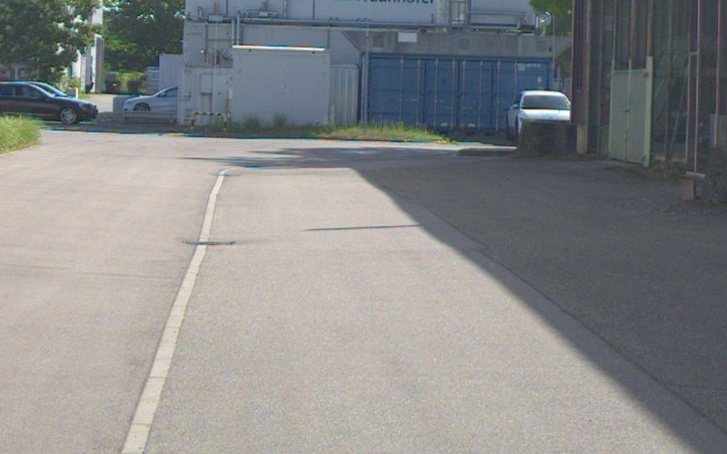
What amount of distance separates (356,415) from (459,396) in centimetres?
98

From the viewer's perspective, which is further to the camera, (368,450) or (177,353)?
(177,353)

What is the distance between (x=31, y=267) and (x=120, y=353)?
23.0 feet

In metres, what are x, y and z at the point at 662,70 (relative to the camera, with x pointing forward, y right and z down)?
(55.72, 5.73, -2.98)

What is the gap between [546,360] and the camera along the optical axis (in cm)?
1610

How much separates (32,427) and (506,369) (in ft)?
11.9

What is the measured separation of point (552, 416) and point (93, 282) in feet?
28.9

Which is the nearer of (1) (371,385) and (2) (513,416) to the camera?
(2) (513,416)

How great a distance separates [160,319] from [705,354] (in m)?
3.94

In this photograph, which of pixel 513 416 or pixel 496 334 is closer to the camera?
pixel 513 416

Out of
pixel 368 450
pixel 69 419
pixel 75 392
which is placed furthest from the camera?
pixel 75 392

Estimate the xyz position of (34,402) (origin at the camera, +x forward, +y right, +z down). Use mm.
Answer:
(13798, -1569, 827)

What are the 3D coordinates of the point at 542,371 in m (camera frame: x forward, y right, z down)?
(15.54, 0.95, 0.77)

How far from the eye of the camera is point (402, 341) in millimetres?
17624

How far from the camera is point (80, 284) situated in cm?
2173

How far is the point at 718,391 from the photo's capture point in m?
14.6

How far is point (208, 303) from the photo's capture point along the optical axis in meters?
20.5

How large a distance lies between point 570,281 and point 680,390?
25.2 feet

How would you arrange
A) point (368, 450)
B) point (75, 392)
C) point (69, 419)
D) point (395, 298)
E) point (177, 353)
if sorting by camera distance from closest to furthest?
point (368, 450) < point (69, 419) < point (75, 392) < point (177, 353) < point (395, 298)

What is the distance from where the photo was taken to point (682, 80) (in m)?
53.9

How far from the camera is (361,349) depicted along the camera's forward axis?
1675cm

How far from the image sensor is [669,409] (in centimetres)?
1367

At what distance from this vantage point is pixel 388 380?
1518 cm
